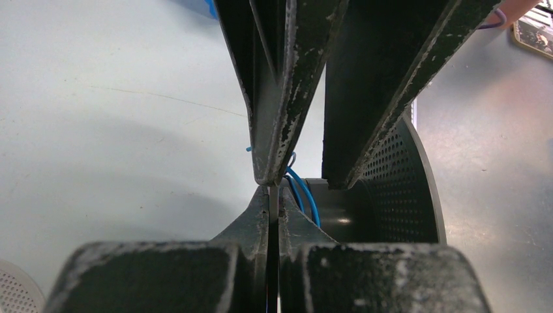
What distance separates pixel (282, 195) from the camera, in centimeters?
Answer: 12.5 centimeters.
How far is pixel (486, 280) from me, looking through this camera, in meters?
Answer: 0.406 meters.
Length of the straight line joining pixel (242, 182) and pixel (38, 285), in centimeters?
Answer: 24.1 centimeters.
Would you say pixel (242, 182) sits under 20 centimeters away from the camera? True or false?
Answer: False.
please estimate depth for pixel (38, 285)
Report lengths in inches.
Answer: 11.4 inches.
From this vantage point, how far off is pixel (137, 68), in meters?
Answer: 0.396 meters.
